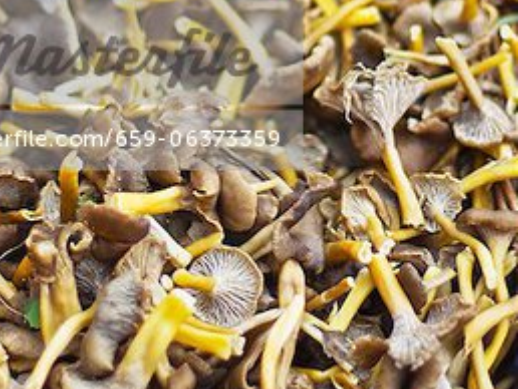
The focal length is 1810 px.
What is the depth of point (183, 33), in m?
0.78
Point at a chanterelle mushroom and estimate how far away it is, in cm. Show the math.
Pixel: (384, 115)
Edge pixels: (376, 69), (412, 225)
Span in pixels = √((412 - 376)² + (225 - 69)²) = 160 px
True span ≈ 6.5 cm
Depth = focal length · true span / span in pixels = 1810 · 6.5 / 160 = 73.5 cm
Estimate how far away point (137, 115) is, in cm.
74.7
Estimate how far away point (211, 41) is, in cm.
77.7
